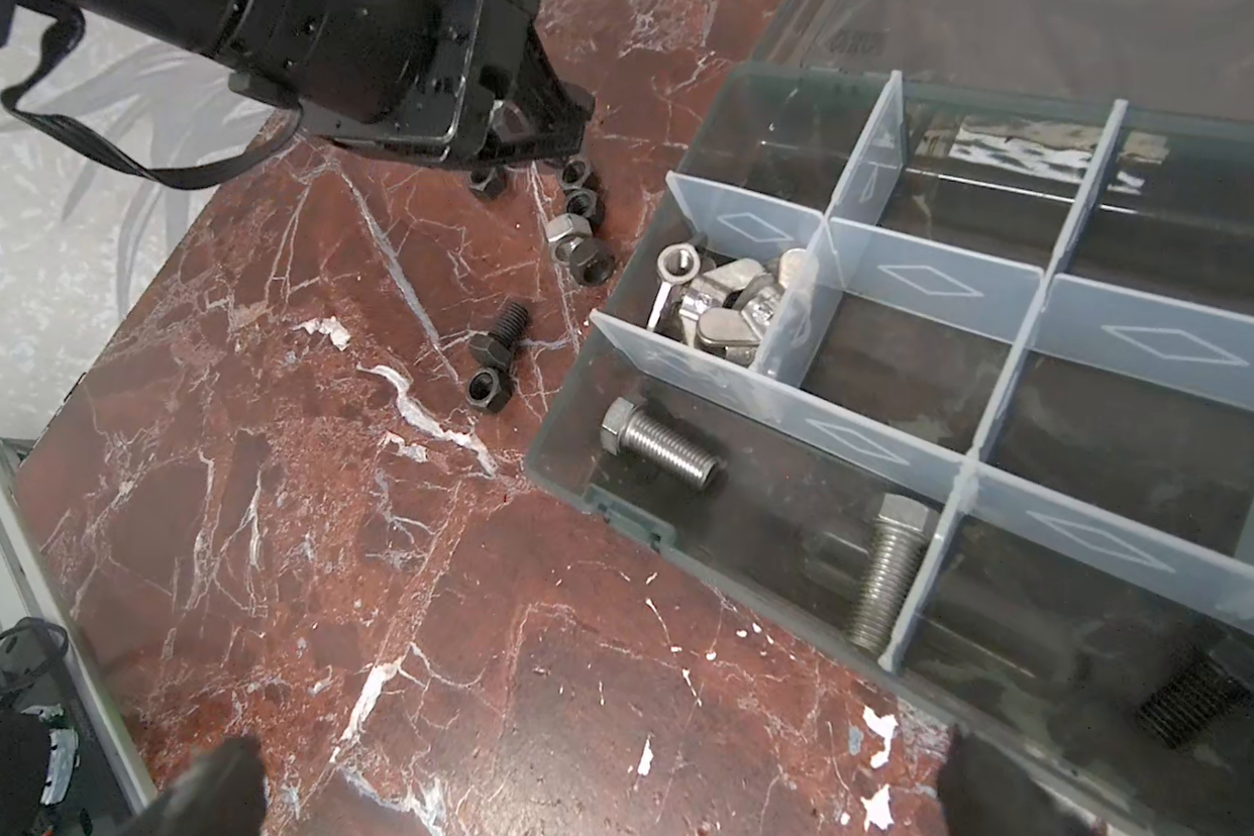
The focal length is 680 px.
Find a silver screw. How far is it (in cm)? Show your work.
Pixel: (630, 432)
Edges: (604, 418), (714, 473)
Apparent size = √((714 − 604)² + (473 − 418)²) = 123 px
Real size ≈ 5.1 cm
Distance = focal length × real size / apparent size = 680 × 5.1 / 123 = 28.2 cm
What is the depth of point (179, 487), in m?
0.44
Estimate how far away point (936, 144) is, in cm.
28.3
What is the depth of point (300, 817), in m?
0.32
